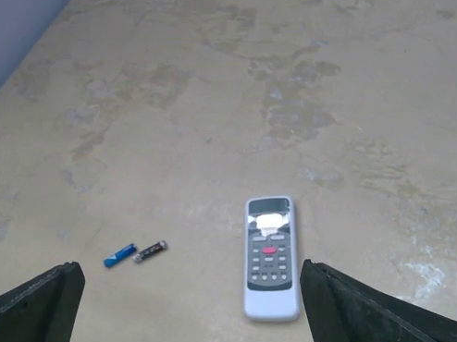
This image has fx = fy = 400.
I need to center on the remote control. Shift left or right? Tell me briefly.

Should be right.

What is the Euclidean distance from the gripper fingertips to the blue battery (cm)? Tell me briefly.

The blue battery is 34.6 cm away.

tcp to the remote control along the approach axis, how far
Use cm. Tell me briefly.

Close to 12.3 cm.

